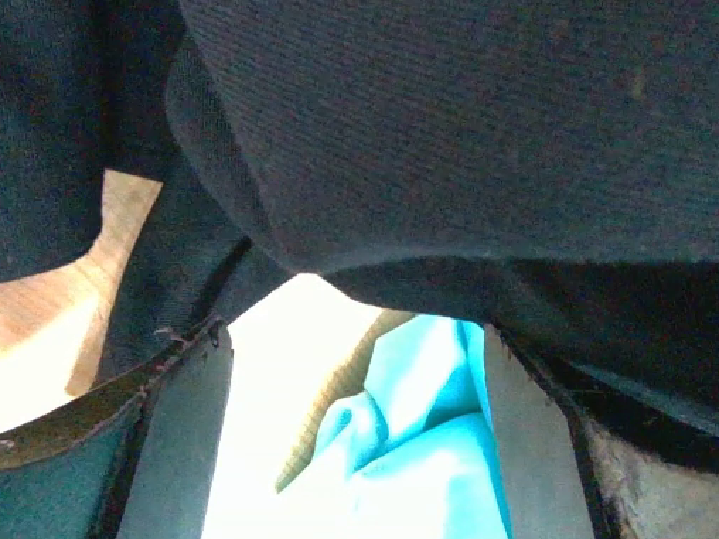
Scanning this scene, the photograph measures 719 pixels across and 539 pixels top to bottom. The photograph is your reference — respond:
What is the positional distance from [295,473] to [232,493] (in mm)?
24

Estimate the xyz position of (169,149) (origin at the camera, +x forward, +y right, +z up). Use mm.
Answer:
(164, -51, 32)

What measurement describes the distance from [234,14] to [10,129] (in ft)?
0.244

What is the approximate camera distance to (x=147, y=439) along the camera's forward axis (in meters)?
0.087

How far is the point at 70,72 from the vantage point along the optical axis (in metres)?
0.131

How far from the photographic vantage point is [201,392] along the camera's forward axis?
0.390 ft

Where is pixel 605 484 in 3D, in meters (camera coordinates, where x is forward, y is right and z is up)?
(0.080, 0.032, -0.028)

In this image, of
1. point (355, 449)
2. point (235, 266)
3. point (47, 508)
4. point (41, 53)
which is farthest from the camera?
point (355, 449)

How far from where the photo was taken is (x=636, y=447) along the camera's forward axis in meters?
0.075

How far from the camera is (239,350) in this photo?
195 millimetres

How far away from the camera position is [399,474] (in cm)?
19.0

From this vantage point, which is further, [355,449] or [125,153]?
[355,449]

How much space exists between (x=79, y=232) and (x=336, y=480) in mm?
112

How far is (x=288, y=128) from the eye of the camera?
0.074m

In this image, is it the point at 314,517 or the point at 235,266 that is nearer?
the point at 235,266

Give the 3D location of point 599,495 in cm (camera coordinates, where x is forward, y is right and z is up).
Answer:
(8.3, 3.2, -3.0)

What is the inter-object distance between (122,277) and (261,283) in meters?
0.038

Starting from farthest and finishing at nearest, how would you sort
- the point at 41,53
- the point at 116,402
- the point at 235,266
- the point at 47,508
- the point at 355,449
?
1. the point at 355,449
2. the point at 235,266
3. the point at 41,53
4. the point at 116,402
5. the point at 47,508

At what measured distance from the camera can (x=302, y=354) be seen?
0.211 meters

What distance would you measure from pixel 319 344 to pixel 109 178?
9.0 centimetres

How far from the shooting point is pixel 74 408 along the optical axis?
90 millimetres

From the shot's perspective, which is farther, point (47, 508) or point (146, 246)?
point (146, 246)
